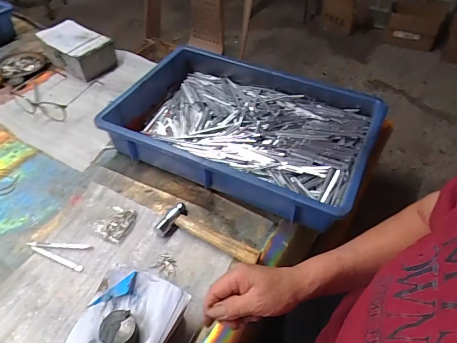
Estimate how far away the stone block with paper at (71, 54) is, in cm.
83.6
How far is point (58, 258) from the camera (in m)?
0.507
